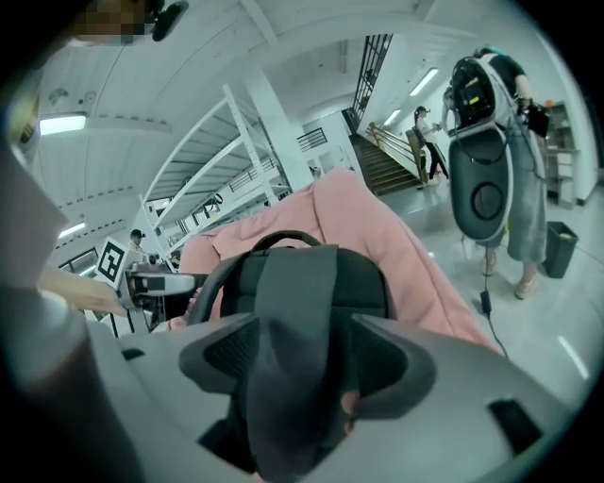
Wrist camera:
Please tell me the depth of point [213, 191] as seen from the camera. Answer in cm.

~170.4 cm

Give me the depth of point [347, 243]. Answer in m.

~0.305 m

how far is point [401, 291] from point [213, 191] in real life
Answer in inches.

~85.6 in

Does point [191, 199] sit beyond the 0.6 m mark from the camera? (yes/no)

yes

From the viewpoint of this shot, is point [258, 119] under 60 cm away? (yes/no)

no

